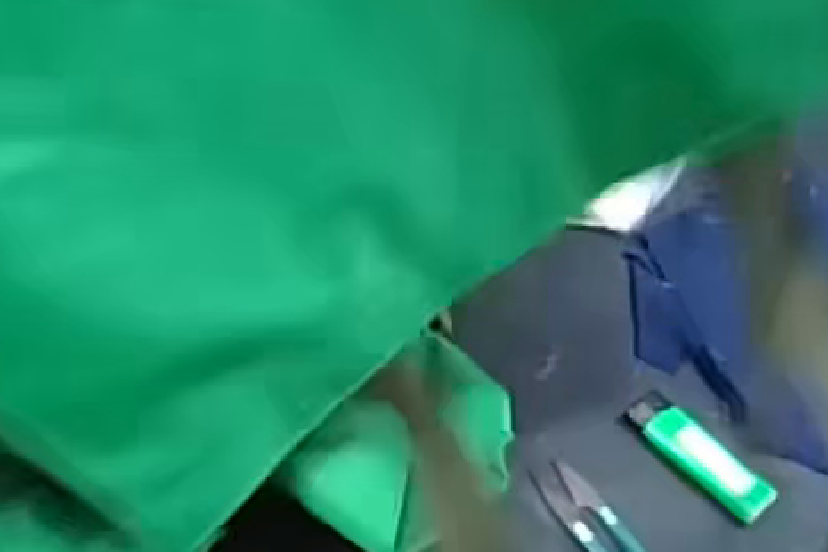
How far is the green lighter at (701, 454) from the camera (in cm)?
60.3
